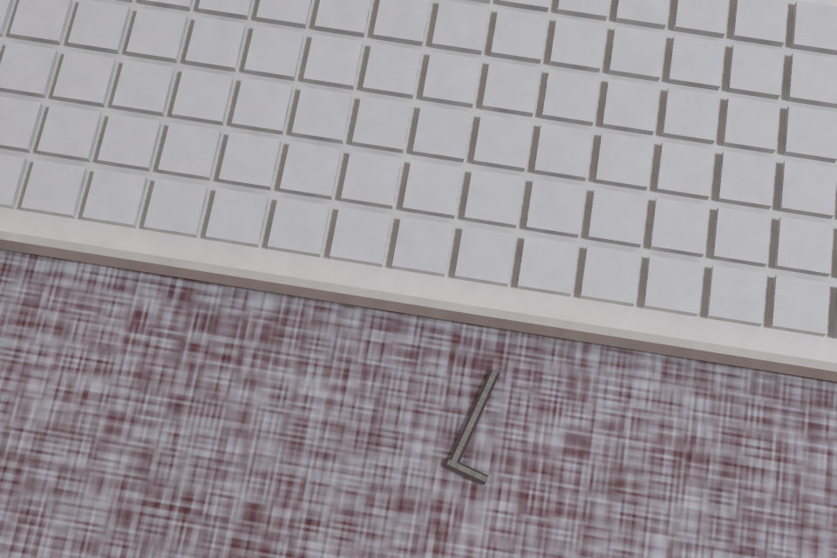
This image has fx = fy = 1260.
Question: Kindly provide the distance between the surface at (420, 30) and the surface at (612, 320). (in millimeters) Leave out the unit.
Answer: 111

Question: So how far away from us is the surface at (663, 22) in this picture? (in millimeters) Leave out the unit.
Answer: 403

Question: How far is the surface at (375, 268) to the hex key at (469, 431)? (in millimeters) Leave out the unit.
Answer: 56

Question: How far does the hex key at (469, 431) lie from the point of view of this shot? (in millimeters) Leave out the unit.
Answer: 375

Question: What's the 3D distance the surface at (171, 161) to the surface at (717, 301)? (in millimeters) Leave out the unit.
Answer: 171

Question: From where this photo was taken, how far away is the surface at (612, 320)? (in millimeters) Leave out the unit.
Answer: 374

